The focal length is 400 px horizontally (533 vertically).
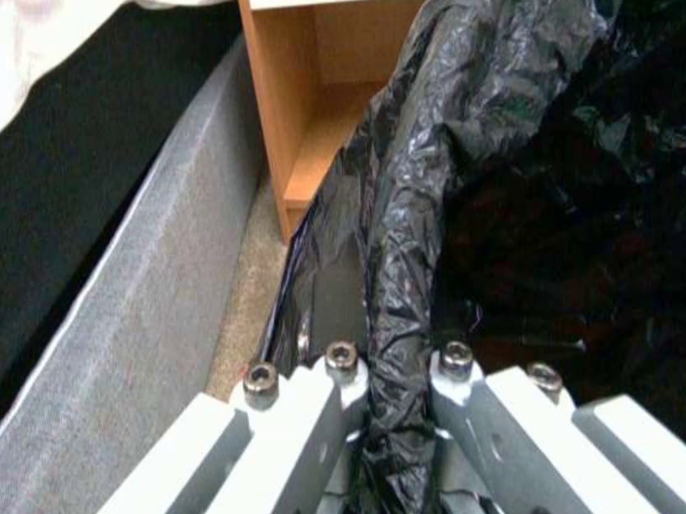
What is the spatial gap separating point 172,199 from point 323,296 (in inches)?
15.18

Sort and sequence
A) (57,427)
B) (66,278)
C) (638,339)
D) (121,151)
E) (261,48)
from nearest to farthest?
1. (638,339)
2. (57,427)
3. (66,278)
4. (121,151)
5. (261,48)

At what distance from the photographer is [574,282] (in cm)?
21.2

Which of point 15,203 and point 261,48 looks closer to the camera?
point 15,203

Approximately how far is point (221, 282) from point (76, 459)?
0.907 feet

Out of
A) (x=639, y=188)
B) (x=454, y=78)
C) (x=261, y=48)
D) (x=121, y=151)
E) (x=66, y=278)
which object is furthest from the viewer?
(x=261, y=48)

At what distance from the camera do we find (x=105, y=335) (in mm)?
340

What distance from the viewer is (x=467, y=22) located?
0.417ft

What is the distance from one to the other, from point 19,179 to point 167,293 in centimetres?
15.9

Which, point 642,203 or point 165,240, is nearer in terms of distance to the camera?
point 642,203

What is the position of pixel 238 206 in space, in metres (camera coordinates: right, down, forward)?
(-0.165, -0.060, 0.641)

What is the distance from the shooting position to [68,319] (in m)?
0.342

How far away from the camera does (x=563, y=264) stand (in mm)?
209

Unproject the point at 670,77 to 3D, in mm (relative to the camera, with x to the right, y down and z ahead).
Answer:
(131, -54, 162)

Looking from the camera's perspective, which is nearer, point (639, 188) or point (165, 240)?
point (639, 188)

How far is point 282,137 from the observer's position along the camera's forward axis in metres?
0.604

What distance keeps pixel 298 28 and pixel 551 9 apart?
1.942ft

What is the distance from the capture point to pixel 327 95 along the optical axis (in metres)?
0.823

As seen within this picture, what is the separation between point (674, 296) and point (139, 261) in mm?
410

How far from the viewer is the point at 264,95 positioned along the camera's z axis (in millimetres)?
532

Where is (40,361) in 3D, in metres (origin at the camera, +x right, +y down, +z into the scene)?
(-0.243, 0.063, 0.316)

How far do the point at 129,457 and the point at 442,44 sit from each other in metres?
0.375

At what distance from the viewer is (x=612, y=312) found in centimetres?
21.0
